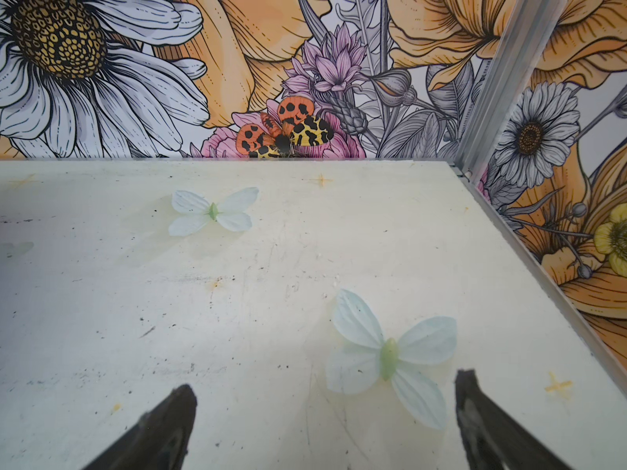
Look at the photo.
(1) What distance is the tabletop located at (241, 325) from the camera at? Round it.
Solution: 21cm
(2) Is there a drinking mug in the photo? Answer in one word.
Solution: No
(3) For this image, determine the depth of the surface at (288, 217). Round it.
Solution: 31cm
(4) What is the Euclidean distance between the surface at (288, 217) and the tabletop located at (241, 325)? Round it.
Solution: 13cm
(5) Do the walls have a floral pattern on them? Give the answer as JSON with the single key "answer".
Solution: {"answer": "yes"}
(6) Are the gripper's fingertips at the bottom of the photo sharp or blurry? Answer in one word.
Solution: Blurry
